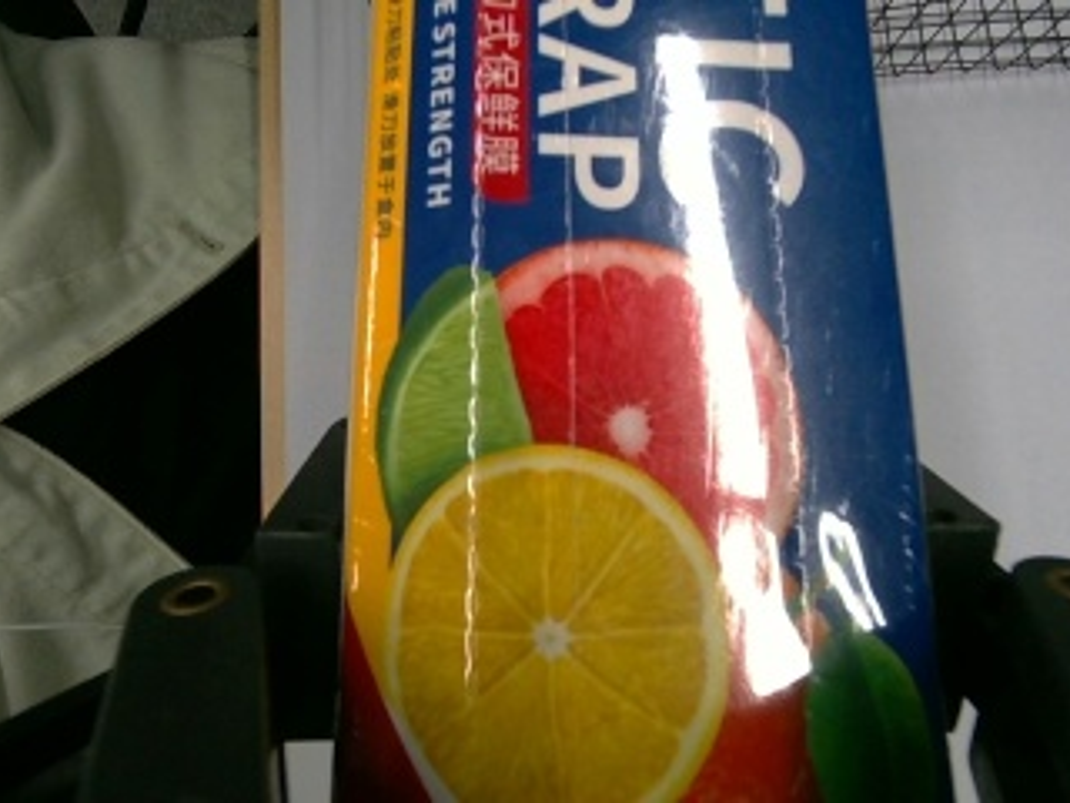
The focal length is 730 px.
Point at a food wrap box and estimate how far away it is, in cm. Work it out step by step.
Pixel: (636, 593)
Endpoints: (356, 401), (907, 401)
Size in the image = 907 - 356 = 551 px
Physical size ≈ 5.6 cm
Depth = focal length × physical size / size in the image = 730 × 5.6 / 551 = 7.4 cm
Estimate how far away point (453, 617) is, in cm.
6.8
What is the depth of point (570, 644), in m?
0.07
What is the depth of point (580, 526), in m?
0.07
